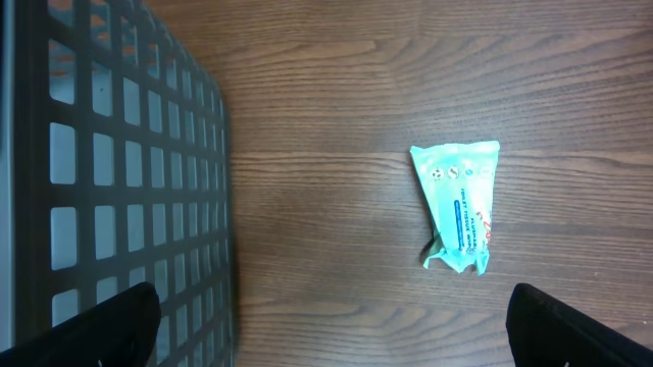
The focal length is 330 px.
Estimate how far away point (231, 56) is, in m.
0.384
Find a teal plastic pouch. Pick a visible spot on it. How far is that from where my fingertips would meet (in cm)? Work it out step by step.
Where the fingertips would meet: pixel (324, 302), depth ≈ 9.5 cm
Teal plastic pouch: pixel (454, 166), depth ≈ 32.7 cm
Forward = object depth − fingertip depth = 32.7 − 9.5 = 23.2 cm
Right of the fingertips ≈ 12.6 cm
Down from the fingertips ≈ -5.2 cm
Total distance = √(forward² + right² + down²) = √(23.2² + 12.6² + (-5.2)²) = 26.9 cm
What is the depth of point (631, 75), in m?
0.320
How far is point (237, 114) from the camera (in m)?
0.380
